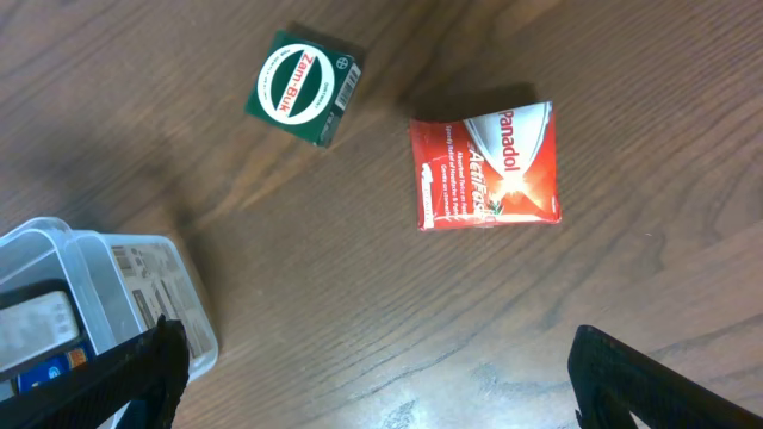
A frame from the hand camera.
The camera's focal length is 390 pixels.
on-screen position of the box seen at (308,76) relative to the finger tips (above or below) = above
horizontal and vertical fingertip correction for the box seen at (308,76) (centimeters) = 4.8 to the left, 4.6 up
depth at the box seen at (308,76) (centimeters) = 26.0
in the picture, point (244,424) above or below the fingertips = below
